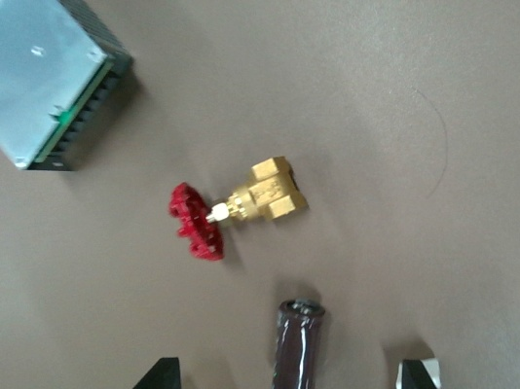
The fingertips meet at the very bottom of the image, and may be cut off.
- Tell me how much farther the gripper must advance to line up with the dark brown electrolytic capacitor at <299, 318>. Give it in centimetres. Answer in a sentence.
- The gripper's remaining advance to be level with the dark brown electrolytic capacitor at <299, 318> is 7.1 centimetres.
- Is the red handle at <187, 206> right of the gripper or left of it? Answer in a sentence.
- To center on the red handle at <187, 206>, the arm must translate left.
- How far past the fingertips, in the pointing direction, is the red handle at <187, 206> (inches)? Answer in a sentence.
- The forward offset of the red handle at <187, 206> from the gripper's fingertips along the gripper's axis is 2.4 inches.
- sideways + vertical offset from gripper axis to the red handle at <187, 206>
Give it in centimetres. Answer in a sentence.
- The in-plane displacement from the gripper axis to the red handle at <187, 206> amounts to 6.4 centimetres to the left and 7.5 centimetres up.
